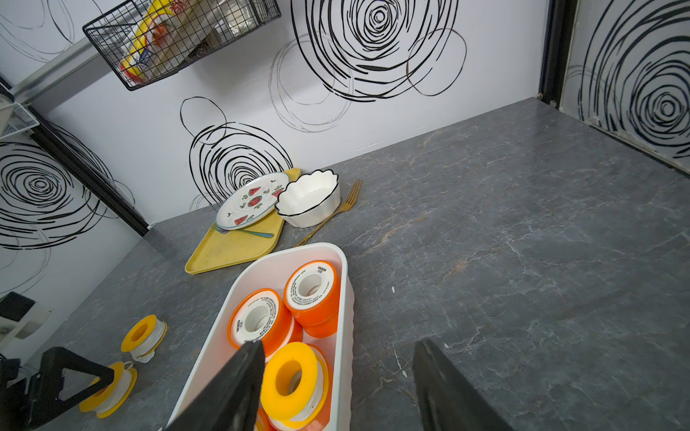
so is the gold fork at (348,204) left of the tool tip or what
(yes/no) no
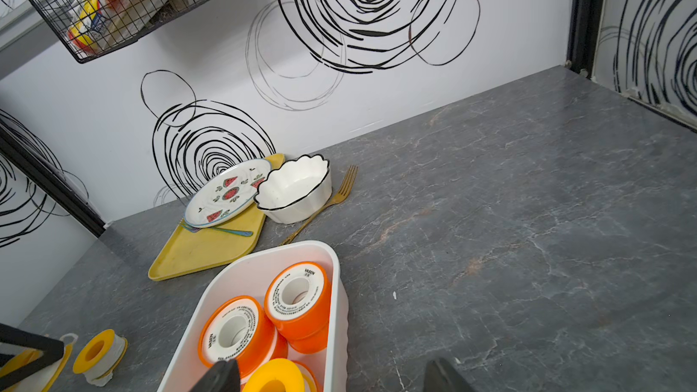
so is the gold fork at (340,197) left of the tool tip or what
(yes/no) no
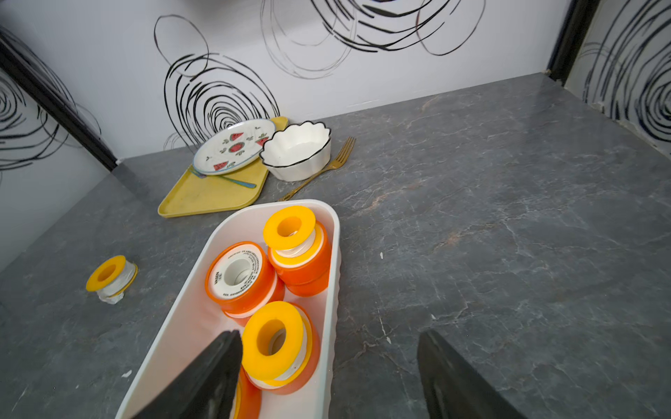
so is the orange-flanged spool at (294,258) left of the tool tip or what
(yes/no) yes
